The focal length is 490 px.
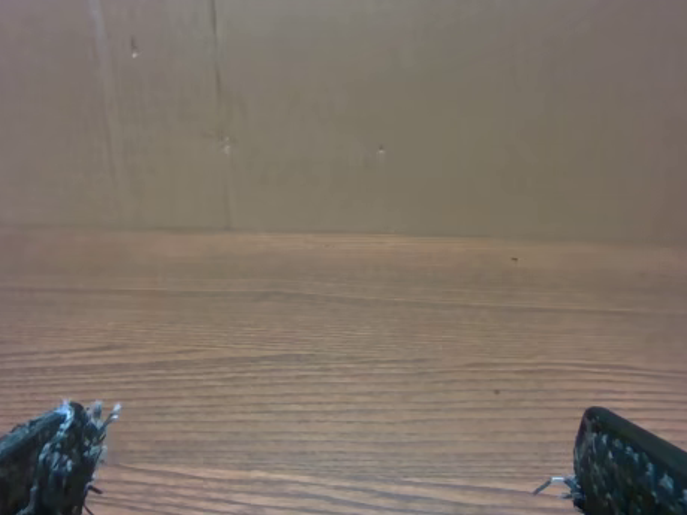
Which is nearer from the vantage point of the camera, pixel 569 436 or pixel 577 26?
pixel 569 436

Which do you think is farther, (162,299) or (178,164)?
(178,164)

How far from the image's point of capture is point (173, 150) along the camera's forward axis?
0.605 meters

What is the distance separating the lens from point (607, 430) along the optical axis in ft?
0.283

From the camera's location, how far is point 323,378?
38.3 cm

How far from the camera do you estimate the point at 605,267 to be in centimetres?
56.0

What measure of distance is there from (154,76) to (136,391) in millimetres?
382

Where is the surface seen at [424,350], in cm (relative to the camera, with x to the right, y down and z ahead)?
(7.0, 7.9, 41.6)

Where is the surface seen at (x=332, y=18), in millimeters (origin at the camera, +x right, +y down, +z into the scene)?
(-13, -265, 533)

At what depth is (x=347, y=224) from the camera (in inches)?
24.99

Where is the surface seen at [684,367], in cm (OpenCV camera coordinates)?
(28.1, 9.1, 39.7)

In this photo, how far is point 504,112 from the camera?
56.6 centimetres

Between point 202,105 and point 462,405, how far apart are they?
0.449m

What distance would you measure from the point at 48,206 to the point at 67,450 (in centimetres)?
66.9

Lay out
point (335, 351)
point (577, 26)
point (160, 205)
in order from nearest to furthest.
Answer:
point (335, 351) < point (577, 26) < point (160, 205)

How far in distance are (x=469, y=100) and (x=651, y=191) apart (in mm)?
259

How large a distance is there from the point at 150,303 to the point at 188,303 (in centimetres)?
3.9

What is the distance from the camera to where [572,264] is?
0.567m

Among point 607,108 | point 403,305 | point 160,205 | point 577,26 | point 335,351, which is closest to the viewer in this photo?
point 335,351

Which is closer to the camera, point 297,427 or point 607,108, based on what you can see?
point 297,427

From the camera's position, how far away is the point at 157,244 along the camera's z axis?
23.92 inches

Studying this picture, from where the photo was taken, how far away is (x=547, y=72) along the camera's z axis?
54.5 centimetres

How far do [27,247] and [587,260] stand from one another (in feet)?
2.241
